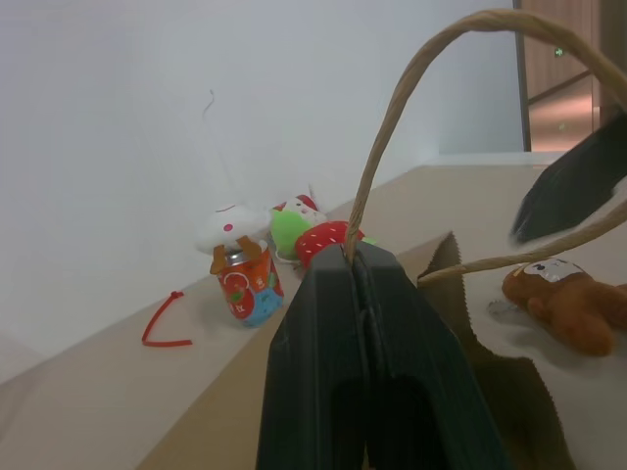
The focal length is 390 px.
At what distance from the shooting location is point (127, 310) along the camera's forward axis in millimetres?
549

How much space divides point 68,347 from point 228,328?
0.782ft

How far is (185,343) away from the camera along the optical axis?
43.9 cm

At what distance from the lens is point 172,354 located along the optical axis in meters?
0.43

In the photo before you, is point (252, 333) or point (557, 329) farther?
point (252, 333)

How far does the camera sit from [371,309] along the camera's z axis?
6.6cm

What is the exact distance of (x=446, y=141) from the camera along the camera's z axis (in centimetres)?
90.8

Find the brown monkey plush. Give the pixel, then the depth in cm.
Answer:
[563,305], 28.5 cm

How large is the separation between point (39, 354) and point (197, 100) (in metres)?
0.41

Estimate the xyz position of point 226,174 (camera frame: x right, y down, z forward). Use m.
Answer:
(-0.135, -0.099, 0.616)

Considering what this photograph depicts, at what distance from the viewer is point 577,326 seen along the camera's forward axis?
272 mm

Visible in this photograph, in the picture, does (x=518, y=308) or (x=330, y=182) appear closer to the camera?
(x=518, y=308)

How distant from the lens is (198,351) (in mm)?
422

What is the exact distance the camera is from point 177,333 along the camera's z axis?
1.537 feet

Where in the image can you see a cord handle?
(392, 128)

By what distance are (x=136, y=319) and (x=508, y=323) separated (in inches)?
18.02

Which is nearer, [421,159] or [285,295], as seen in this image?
[285,295]

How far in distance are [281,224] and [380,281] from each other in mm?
500

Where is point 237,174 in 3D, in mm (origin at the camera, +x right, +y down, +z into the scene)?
(-120, -101, 626)
